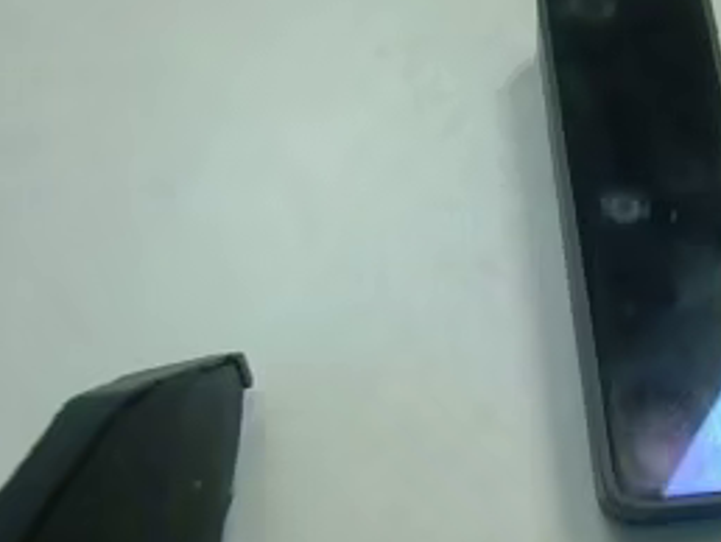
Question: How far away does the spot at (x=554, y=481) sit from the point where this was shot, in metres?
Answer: It's 0.115 metres away.

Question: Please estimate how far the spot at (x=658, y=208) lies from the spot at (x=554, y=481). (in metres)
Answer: Around 0.042 metres, point to point.

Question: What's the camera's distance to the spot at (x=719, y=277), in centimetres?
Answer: That's 10.8 centimetres.

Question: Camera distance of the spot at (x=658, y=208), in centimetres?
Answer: 11.4 centimetres or so.

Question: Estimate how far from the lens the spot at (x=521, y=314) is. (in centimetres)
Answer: Its depth is about 12.8 centimetres.

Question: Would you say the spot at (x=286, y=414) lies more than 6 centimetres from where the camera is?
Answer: Yes

